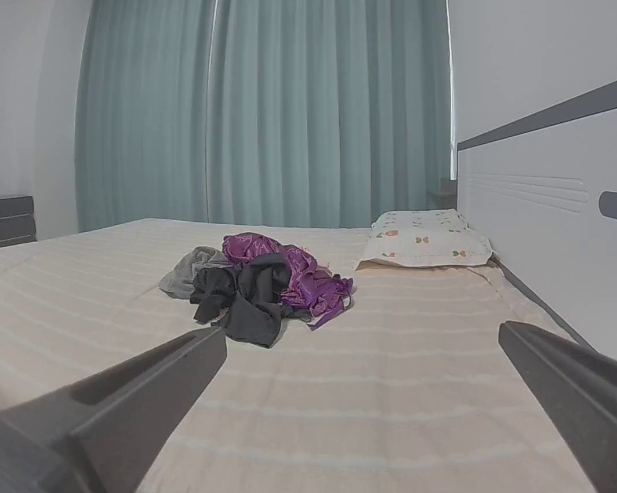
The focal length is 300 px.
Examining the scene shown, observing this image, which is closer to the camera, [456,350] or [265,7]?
[456,350]

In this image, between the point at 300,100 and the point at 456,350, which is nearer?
the point at 456,350

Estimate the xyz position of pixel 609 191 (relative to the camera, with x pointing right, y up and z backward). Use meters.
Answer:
(0.447, 0.059, -0.308)

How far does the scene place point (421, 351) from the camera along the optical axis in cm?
51.2

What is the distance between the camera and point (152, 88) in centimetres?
210.8

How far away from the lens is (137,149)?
2.274 meters

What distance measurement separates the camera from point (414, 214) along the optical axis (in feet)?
4.421

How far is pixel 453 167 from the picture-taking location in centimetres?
163.5

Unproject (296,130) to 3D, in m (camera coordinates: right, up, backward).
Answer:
(-0.091, 0.751, -1.869)

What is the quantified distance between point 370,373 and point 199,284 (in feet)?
1.558

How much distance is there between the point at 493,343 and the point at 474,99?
3.462 ft

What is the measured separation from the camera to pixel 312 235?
4.821 feet

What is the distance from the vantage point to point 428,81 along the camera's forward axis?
5.160 ft

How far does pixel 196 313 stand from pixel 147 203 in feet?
6.817

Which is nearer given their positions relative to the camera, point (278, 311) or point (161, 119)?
point (278, 311)

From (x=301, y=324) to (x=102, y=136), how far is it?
109.52 inches

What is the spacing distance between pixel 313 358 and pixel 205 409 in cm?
19.7

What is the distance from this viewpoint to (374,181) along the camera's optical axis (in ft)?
6.000

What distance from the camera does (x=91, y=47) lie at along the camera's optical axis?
222.4 centimetres

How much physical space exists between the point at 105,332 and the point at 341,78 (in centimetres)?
179.0

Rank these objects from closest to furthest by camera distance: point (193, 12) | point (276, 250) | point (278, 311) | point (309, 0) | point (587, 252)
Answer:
point (587, 252), point (278, 311), point (276, 250), point (309, 0), point (193, 12)

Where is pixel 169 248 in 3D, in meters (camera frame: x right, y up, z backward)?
(-0.590, -0.022, -1.248)

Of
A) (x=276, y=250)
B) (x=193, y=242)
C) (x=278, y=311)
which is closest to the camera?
(x=278, y=311)
